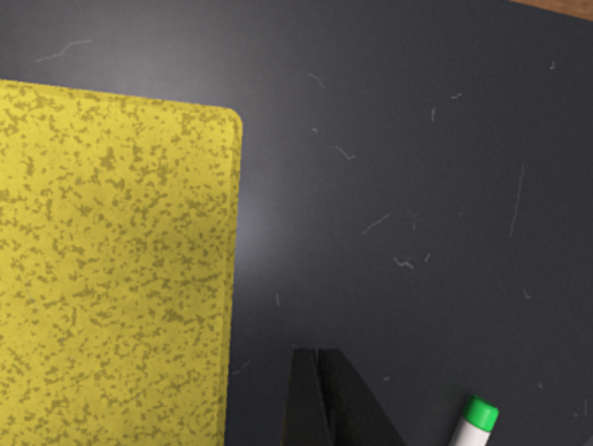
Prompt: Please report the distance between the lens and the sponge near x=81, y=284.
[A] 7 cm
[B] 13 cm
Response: A

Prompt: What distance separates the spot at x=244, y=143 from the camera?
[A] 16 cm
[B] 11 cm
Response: B

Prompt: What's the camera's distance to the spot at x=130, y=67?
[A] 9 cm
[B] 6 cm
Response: A

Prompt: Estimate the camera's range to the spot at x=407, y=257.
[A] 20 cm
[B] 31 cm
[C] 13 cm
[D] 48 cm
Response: C

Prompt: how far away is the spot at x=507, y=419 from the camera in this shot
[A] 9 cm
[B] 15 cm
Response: B

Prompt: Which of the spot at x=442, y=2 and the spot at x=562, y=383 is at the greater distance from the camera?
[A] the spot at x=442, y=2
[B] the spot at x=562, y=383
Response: B

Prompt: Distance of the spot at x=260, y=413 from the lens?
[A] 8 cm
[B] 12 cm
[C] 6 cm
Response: B

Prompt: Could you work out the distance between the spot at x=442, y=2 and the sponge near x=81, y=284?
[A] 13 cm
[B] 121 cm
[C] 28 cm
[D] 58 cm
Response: A

